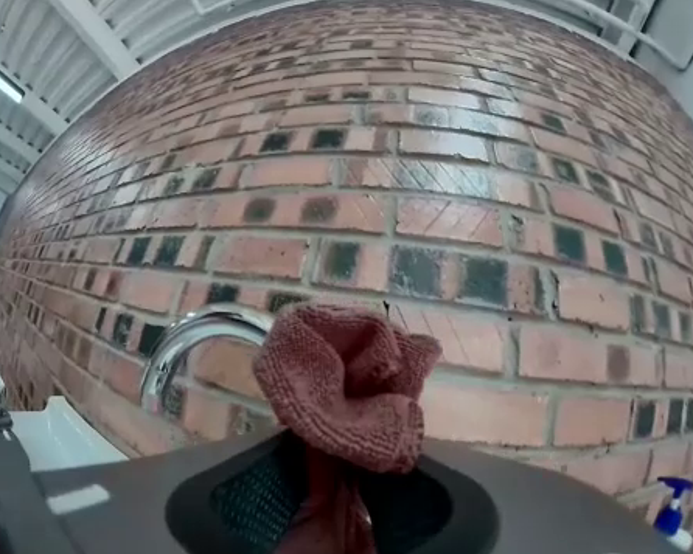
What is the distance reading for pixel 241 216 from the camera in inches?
10.93

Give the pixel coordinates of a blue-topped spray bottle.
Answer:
(673, 509)

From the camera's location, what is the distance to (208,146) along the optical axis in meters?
0.352

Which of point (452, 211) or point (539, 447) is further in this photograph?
point (452, 211)

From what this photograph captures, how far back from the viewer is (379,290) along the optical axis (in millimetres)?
219

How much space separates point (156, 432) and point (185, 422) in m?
0.056

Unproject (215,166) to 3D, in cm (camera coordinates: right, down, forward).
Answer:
(-20.0, -17.6, 32.6)

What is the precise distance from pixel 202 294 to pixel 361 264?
0.184 meters

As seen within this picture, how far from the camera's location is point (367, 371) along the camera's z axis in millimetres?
81

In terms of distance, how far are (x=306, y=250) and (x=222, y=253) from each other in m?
0.106

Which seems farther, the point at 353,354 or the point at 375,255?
the point at 375,255

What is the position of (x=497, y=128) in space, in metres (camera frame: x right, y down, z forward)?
(0.215, -0.221, 0.284)

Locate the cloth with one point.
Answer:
(341, 384)

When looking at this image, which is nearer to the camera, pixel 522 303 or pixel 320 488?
pixel 320 488

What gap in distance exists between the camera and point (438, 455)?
0.198 feet

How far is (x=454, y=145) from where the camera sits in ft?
0.907

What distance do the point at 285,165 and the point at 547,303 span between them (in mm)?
344

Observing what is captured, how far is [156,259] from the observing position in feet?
0.920

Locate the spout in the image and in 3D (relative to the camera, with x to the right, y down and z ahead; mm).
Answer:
(191, 342), at (-102, 41, 134)

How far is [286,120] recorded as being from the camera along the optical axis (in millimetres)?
339
